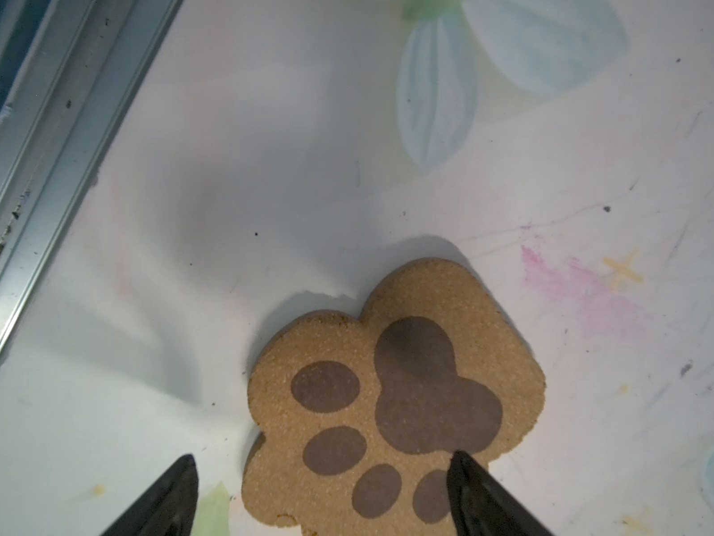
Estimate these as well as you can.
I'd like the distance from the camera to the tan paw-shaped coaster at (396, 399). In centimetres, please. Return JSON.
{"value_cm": 12.2}
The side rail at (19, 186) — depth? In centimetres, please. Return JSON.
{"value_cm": 8.1}
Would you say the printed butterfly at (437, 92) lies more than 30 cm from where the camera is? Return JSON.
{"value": false}
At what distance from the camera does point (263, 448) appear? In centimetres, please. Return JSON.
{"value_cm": 10.8}
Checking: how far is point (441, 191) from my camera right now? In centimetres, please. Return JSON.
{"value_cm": 11.4}
